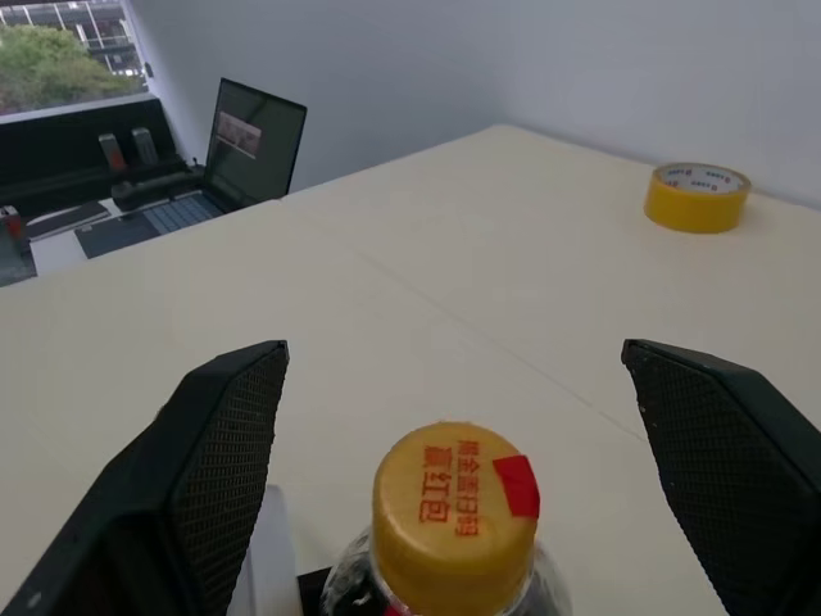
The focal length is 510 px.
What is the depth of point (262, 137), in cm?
89.3
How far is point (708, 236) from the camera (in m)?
0.48
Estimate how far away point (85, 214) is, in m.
0.92
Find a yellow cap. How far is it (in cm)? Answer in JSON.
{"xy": [457, 497], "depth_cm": 9.0}
